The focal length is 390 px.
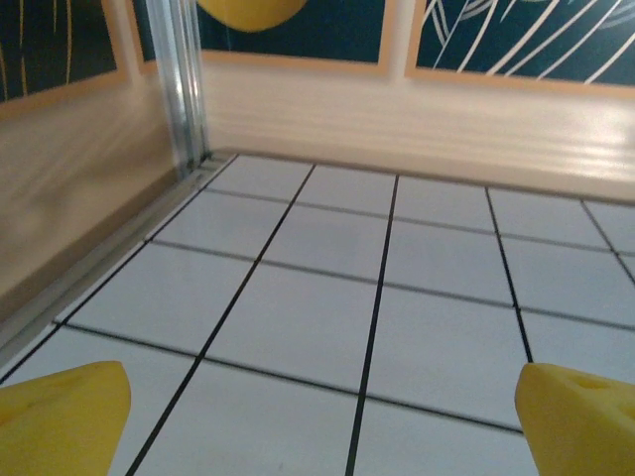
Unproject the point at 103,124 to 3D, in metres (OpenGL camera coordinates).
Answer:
(-0.211, 0.115, -0.387)

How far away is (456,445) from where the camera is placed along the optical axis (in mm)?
198

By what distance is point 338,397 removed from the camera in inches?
8.63

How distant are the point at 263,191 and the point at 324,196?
65mm

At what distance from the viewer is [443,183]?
449 millimetres

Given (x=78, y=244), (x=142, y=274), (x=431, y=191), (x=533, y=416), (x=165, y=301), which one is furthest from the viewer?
(x=431, y=191)

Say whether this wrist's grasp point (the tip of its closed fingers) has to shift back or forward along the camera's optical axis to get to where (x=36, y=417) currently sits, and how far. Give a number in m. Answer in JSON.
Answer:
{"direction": "back", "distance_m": 0.028}

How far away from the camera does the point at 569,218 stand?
0.392 metres

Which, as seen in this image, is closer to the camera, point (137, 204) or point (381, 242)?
point (381, 242)

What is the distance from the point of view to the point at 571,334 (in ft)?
0.866

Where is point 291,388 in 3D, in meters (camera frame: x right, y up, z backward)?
(-0.014, -0.084, -0.223)

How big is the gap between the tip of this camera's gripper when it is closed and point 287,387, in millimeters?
139

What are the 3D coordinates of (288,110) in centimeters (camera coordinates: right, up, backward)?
(-3.4, 16.1, -48.7)

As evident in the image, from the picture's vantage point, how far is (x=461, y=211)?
39.6 centimetres

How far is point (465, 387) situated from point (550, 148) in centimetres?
33.3

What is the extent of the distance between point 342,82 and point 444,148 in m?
0.142

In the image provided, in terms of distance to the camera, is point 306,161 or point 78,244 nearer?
point 78,244

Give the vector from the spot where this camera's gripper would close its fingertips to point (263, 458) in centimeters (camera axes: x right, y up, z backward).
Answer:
(-2.7, -7.2, -9.6)

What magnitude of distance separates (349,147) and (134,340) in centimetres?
34.2

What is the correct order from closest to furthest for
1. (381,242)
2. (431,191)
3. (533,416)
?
(533,416) < (381,242) < (431,191)

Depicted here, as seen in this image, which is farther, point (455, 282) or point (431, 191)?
point (431, 191)

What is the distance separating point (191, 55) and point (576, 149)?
17.90 inches

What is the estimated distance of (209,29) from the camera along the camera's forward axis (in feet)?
1.516

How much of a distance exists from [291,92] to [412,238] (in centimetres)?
24.5

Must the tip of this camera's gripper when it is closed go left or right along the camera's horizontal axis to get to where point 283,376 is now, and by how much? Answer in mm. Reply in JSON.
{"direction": "left", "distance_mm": 20}

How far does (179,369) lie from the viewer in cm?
23.0

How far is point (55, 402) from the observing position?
0.233 feet
